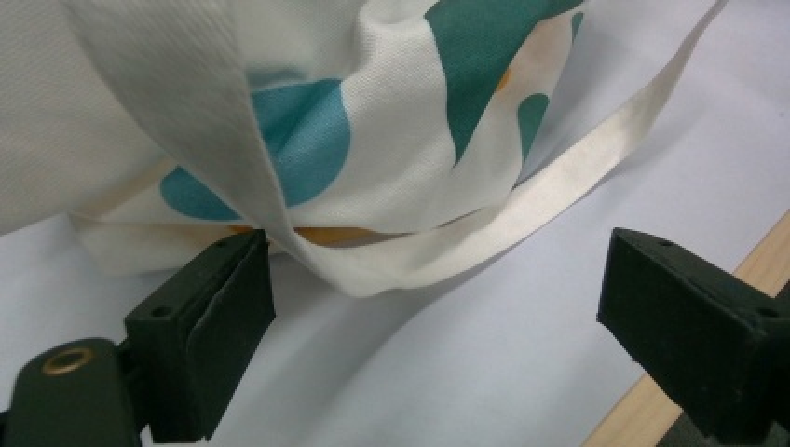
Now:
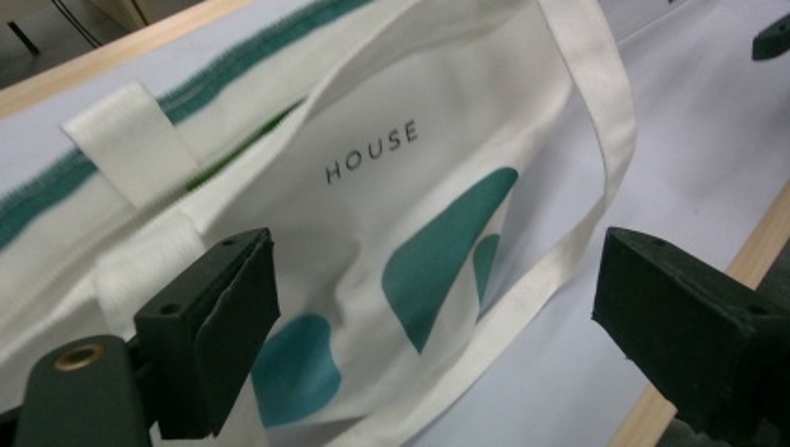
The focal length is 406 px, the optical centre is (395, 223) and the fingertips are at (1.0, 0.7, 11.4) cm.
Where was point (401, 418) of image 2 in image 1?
[414, 266]
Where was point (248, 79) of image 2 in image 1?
out of view
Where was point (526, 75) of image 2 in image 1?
out of view
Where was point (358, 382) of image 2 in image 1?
[371, 170]
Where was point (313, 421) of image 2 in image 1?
[301, 219]
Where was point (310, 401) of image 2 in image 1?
[301, 172]
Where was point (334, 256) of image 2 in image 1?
out of view
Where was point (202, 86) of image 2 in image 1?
out of view
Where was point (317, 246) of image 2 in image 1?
out of view
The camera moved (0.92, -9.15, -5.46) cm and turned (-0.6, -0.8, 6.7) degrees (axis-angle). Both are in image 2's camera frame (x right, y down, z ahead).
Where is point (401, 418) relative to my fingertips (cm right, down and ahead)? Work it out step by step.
Same point in image 1: (414, 266)
Lens distortion: small
Corrected for the turn = (414, 266) rotated by (0.6, 0.8, -6.7) degrees = (424, 259)
Shift in y = 259 - 418 = -159 px
Pixels from centre = 259 - 223 = 36 px
Depth = (focal length × move down - pixels from centre × move ahead) / shift = (406 × (-9.15) - 36 × (-5.46)) / (-159) = (-3714.9 - (-196.56)) / (-159) = -3518.34 / (-159) = 22.1 cm
Right of the camera = (x - centre x) × depth / focal length = (401 - 395) × 22.1 / 406 = 0.3 cm
Down from the camera = (y - centre y) × depth / focal length = (418 - 223) × 22.1 / 406 = 10.6 cm
Offset = (right, down, depth) - fingertips = (0.3, 10.6, 22.1) - (1.0, 0.7, 11.4) = (-0.7, 9.9, 10.7) cm
Between the fingers? no
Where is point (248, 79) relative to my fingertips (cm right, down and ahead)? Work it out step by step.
Same point in image 1: out of view, so can't triangulate
Depth by eye ≈ 14.0 cm
Right of the camera = (x - centre x) × depth / focal length = (248 - 395) × 14.0 / 406 = -5.1 cm
Down from the camera = (y - centre y) × depth / focal length = (79 - 223) × 14.0 / 406 = -5.0 cm
Offset = (right, down, depth) - fingertips = (-5.1, -5.0, 14.0) - (1.0, 0.7, 11.4) = (-6.1, -5.7, 2.6) cm
Between the fingers? no
